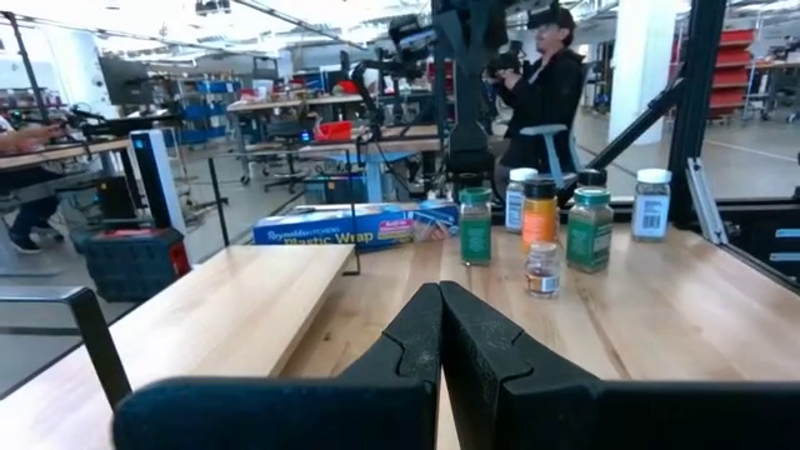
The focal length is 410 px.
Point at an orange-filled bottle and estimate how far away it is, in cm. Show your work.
Pixel: (540, 210)
Edge pixels: (522, 214), (557, 216)
Apparent size = sqrt((557 - 522)**2 + (216 - 214)**2) = 35 px
Actual size ~ 4.9 cm
Depth = focal length * actual size / apparent size = 410 * 4.9 / 35 = 57.4 cm
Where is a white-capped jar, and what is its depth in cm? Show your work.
Pixel: (651, 201)
Edge pixels: (647, 240), (655, 169)
Apparent size = sqrt((655 - 647)**2 + (240 - 169)**2) = 71 px
Actual size ~ 10.9 cm
Depth = focal length * actual size / apparent size = 410 * 10.9 / 71 = 62.9 cm
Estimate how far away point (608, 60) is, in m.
3.850
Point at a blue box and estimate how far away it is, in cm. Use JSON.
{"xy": [393, 224], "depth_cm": 68.1}
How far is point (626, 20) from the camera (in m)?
3.409
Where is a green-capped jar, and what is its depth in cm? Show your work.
Pixel: (590, 225)
Edge pixels: (587, 272), (592, 188)
Apparent size = sqrt((592 - 587)**2 + (272 - 188)**2) = 84 px
Actual size ~ 11.1 cm
Depth = focal length * actual size / apparent size = 410 * 11.1 / 84 = 54.2 cm
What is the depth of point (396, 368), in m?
0.061
